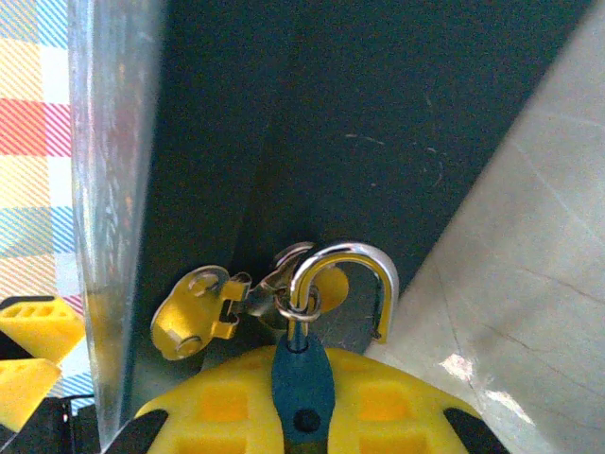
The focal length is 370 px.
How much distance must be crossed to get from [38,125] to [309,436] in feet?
2.372

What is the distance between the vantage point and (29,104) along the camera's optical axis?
0.594 metres

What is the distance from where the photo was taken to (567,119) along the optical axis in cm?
7.3

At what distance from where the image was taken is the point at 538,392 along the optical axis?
0.081 m

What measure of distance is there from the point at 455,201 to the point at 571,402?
1.90 inches

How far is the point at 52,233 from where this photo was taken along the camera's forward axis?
656mm

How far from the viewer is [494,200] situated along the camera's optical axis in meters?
0.086

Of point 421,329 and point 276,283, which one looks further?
point 421,329

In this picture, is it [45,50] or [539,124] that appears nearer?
[539,124]

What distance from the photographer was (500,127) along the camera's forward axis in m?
0.076

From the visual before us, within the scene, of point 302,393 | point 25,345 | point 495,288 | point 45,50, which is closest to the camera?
point 302,393

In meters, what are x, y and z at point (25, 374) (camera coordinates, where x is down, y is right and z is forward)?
(0.085, -0.159, 0.214)

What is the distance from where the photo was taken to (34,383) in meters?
0.217

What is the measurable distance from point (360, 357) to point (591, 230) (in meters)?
0.053

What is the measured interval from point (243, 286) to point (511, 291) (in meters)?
0.061

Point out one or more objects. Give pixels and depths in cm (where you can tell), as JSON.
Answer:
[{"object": "small ring", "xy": [297, 305]}, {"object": "hasp", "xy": [194, 317], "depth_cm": 7.1}]

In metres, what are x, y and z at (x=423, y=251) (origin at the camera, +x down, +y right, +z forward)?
(0.006, 0.034, 0.100)

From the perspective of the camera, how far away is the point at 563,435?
3.07 inches
